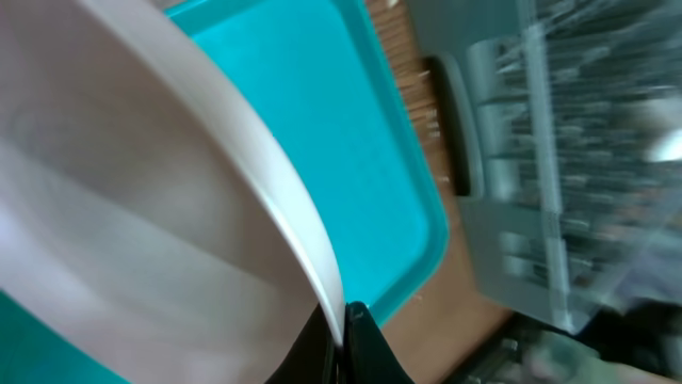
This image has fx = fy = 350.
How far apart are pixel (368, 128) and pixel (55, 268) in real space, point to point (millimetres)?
229
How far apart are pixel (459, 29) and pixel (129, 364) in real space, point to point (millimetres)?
304
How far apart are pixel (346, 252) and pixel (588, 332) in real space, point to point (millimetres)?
344
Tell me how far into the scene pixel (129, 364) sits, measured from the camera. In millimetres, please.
145
